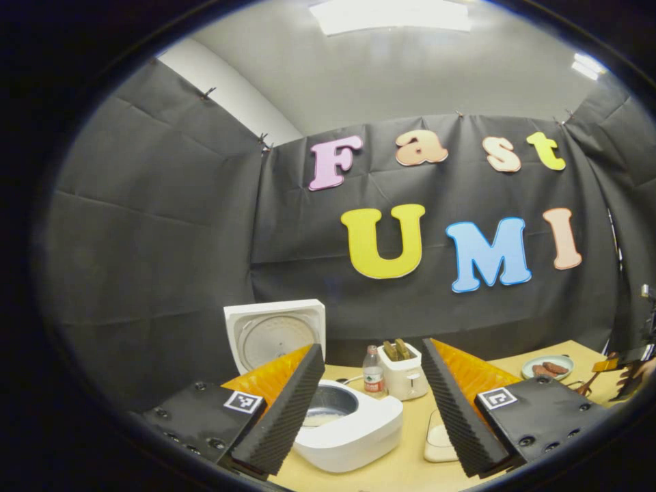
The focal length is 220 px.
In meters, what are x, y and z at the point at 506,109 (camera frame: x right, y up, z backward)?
(1.832, 1.785, -1.329)

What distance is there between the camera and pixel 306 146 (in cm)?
123.2

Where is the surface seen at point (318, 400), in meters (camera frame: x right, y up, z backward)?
(-0.058, -0.505, -0.486)

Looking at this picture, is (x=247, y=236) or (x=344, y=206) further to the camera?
(x=247, y=236)

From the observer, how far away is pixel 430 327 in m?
0.754

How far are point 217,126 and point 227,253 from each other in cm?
78.0

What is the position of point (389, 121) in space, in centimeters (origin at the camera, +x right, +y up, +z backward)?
(31.3, 81.2, -102.7)

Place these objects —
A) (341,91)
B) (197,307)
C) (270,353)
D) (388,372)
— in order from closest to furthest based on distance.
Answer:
(270,353) < (388,372) < (197,307) < (341,91)

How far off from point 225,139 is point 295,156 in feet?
1.513

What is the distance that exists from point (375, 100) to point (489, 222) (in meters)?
2.365

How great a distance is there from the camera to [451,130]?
85.8cm

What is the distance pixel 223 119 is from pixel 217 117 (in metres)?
0.057

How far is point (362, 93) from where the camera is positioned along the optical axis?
203.1cm

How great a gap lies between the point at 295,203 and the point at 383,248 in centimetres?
54.2

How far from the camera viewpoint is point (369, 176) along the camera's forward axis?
3.246 ft

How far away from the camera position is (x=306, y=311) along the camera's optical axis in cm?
52.3

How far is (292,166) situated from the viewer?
121.9 centimetres

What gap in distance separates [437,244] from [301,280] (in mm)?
638

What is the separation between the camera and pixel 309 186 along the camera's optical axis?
1.118 meters

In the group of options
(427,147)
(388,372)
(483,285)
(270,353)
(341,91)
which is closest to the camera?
(270,353)

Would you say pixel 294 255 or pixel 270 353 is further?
pixel 294 255

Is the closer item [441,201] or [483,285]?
[483,285]

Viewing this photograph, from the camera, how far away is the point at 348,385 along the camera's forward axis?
746mm
